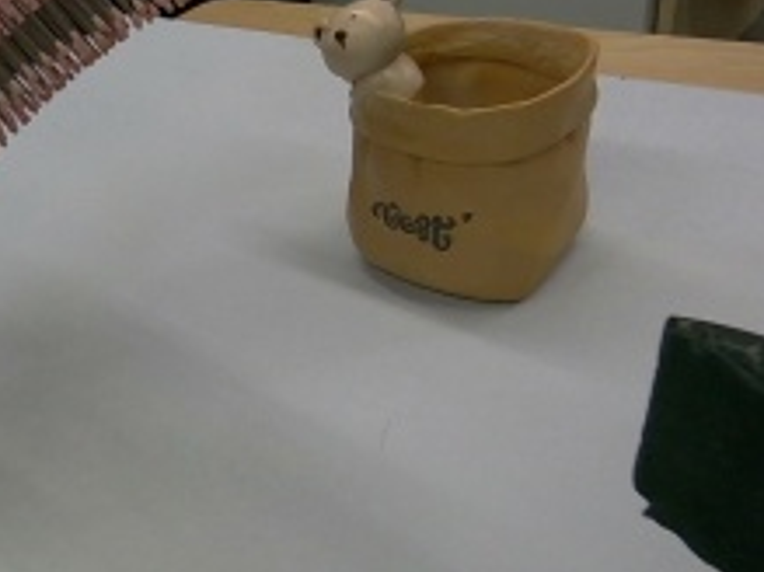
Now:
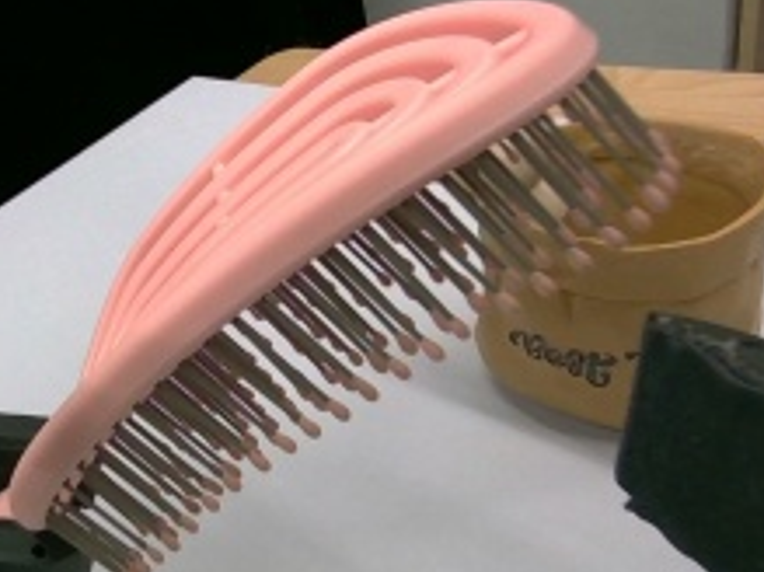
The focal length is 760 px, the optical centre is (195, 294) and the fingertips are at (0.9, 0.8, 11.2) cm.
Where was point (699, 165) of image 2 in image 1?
[540, 62]
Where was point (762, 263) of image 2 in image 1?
[580, 136]
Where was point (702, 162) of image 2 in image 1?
[543, 58]
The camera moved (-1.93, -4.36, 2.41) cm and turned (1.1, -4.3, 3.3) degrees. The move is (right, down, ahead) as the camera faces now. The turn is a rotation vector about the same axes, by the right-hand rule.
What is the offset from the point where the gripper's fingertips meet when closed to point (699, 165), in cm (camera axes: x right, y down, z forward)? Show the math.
Same point in image 1: (540, 62)
Lens distortion: small
Corrected for the turn = (540, 62) rotated by (-1.1, 4.3, -3.3) degrees = (595, 48)
Shift in y = 48 - 165 = -117 px
Pixels from centre = 48 - 294 = -246 px
Depth = (focal length * move down - pixels from centre * move ahead) / shift = (760 * (-4.36) - (-246) * 2.41) / (-117) = (-3313.6 - (-592.86)) / (-117) = -2720.74 / (-117) = 23.3 cm
Right of the camera ≈ 15.7 cm
Down from the camera ≈ -4.0 cm
Offset = (right, down, depth) - fingertips = (15.7, -4.0, 23.3) - (0.9, 0.8, 11.2) = (14.8, -4.8, 12.1) cm
Between the fingers? no
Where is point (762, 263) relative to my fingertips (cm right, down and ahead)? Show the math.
Same point in image 1: (580, 136)
Lens distortion: small
Corrected for the turn = (580, 136) rotated by (-1.1, 4.3, -3.3) degrees = (643, 121)
Shift in y = 121 - 263 = -142 px
Pixels from centre = 121 - 294 = -173 px
Depth = (focal length * move down - pixels from centre * move ahead) / shift = (760 * (-4.36) - (-173) * 2.41) / (-142) = (-3313.6 - (-416.93)) / (-142) = -2896.67 / (-142) = 20.4 cm
Right of the camera ≈ 15.4 cm
Down from the camera ≈ -0.9 cm
Offset = (right, down, depth) - fingertips = (15.4, -0.9, 20.4) - (0.9, 0.8, 11.2) = (14.5, -1.7, 9.2) cm
Between the fingers? no
